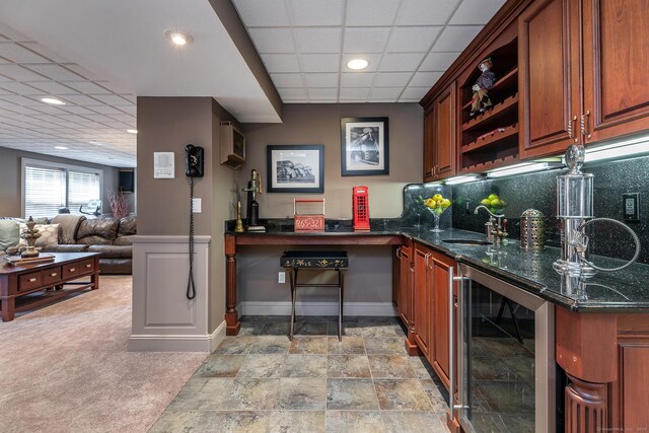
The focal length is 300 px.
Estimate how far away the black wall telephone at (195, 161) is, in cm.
240.0
